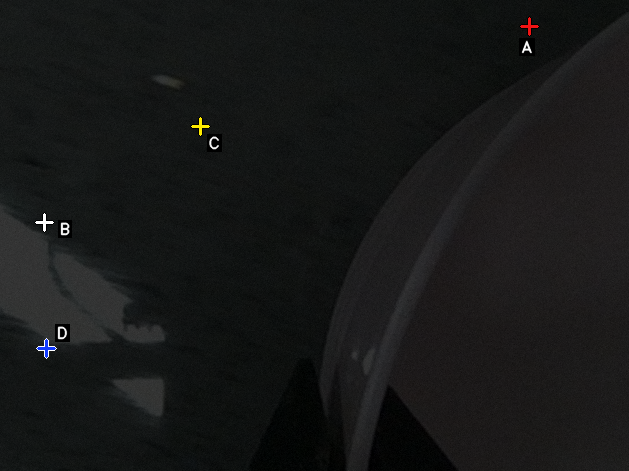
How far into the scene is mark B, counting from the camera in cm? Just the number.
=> 14.4
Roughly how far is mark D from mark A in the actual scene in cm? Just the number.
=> 9.3
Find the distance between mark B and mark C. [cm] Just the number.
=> 3.0
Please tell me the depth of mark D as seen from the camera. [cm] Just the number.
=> 14.7
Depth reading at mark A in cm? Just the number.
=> 14.6
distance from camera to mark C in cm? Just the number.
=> 14.5
